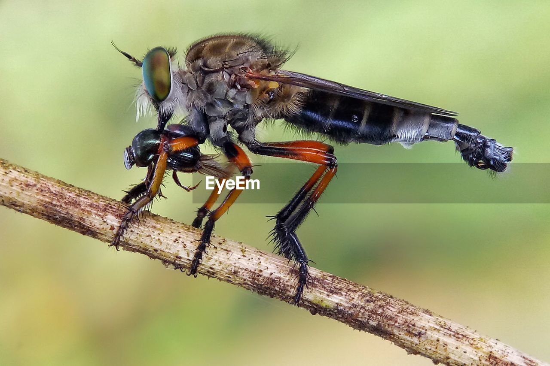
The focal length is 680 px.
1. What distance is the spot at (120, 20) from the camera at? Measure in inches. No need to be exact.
Approximately 2 in.
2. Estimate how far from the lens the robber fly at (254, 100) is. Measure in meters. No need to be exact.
Around 0.04 m.
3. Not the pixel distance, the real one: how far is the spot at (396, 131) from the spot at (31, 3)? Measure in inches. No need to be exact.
They're about 1 in apart.
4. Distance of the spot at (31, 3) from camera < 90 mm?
Yes.
